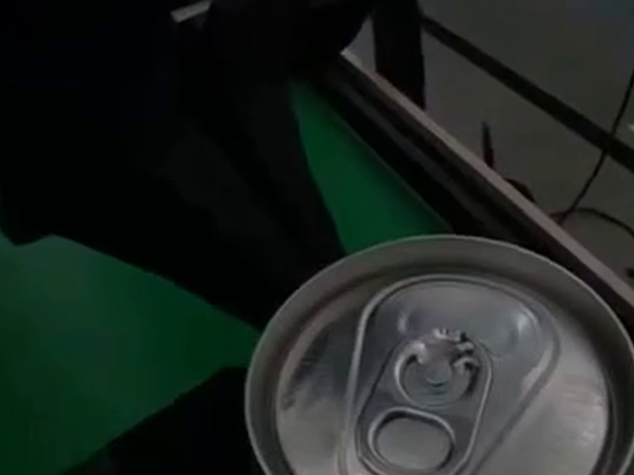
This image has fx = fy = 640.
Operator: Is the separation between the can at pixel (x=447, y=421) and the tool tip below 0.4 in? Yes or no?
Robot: No
